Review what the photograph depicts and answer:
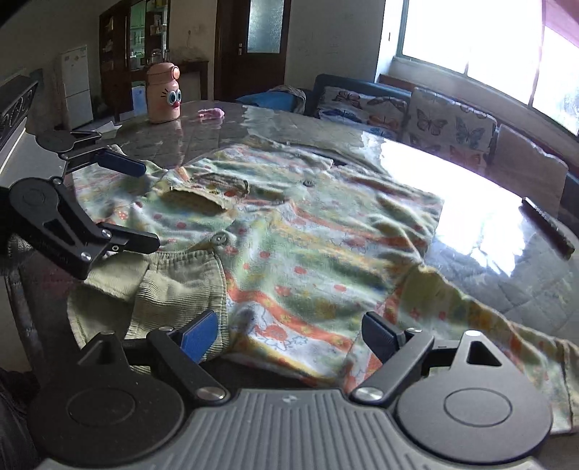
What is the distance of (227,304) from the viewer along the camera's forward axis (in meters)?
0.174

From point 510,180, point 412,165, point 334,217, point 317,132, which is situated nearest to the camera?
point 334,217

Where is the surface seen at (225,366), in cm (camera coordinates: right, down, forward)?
(-4.0, 7.2, 15.3)

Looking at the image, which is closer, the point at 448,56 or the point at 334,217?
the point at 334,217

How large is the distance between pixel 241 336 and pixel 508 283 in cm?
28.7

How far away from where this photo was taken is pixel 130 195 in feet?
0.929

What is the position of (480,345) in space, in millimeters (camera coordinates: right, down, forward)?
(63, 32, 69)

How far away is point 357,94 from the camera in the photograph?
1587 millimetres

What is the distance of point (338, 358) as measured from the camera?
15.1 cm

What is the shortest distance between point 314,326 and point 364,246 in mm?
105

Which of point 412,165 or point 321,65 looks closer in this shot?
point 412,165

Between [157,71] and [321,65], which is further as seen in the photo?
[321,65]

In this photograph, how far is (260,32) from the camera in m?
2.091

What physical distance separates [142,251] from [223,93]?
289.5 centimetres

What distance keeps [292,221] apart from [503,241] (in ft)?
0.990

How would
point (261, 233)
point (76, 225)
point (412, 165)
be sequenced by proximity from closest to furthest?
point (76, 225)
point (261, 233)
point (412, 165)

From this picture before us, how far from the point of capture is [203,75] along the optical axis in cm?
232.2

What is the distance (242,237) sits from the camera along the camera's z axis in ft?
0.728

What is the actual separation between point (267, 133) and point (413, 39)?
2.512 metres

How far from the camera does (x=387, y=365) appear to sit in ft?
0.228

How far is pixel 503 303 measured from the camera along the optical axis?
205mm

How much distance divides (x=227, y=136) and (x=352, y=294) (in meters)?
0.402

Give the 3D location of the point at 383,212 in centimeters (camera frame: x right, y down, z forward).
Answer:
(11.2, -4.6, 30.6)
